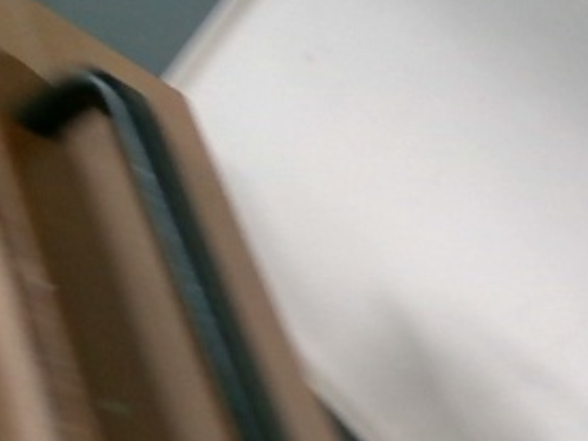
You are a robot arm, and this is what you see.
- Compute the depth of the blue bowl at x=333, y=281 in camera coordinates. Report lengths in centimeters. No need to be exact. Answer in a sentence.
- The camera can't see the blue bowl from here.
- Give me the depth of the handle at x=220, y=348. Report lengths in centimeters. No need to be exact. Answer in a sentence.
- It's about 19 cm away.
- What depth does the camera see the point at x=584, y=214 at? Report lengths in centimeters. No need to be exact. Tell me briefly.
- About 40 cm.
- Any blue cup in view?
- nope
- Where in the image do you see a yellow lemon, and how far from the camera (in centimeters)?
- This photo doesn't show any yellow lemon.
